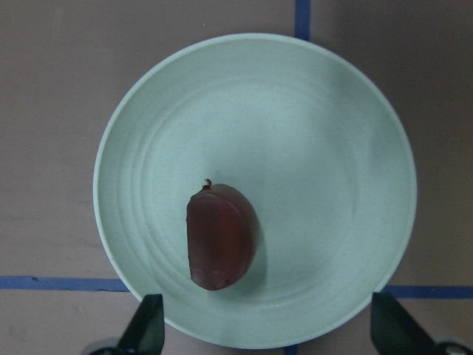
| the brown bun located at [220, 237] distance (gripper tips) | 1.9 inches. |
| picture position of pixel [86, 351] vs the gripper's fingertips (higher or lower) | Lower. |
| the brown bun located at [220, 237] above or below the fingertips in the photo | Above. |
